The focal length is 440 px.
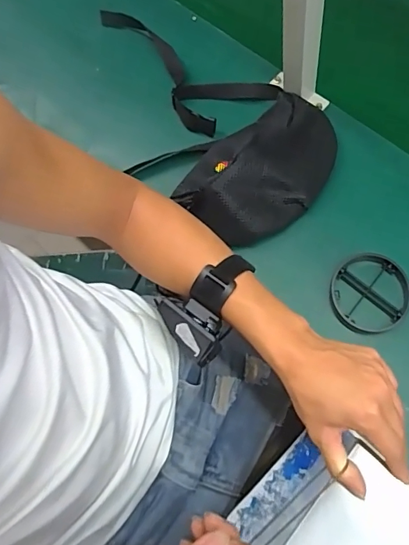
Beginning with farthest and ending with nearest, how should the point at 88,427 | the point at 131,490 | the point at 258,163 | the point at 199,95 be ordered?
the point at 199,95 > the point at 258,163 > the point at 131,490 > the point at 88,427

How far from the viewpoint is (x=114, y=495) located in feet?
1.540

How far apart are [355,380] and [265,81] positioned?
50.3 centimetres

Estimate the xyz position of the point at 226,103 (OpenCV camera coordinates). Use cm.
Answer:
(3.7, -27.7, 68.2)

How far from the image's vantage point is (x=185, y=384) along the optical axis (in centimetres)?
53.6

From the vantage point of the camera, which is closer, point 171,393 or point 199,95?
point 171,393

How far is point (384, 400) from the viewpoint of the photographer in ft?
1.149

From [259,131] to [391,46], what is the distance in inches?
13.86

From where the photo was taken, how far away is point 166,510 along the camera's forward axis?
21.39 inches

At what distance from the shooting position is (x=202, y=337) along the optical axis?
1.369 feet

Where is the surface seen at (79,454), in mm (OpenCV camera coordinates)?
(-97, 144, 410)

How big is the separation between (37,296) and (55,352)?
47 millimetres

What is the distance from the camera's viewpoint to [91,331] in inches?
17.12

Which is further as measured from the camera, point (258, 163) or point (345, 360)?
point (258, 163)

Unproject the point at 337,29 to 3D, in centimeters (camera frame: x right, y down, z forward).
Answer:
(23.7, -43.5, 70.5)

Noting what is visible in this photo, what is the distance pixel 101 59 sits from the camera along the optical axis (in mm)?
758

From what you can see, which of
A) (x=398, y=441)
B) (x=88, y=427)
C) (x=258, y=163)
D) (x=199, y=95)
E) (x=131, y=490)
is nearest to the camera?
(x=398, y=441)

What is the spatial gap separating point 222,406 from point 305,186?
0.979 feet

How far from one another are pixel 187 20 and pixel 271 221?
17.03 inches

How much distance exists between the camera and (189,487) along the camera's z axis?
0.532 m

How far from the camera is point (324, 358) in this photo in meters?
0.375

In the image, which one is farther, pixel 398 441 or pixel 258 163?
pixel 258 163

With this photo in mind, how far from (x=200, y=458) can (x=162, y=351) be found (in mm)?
131
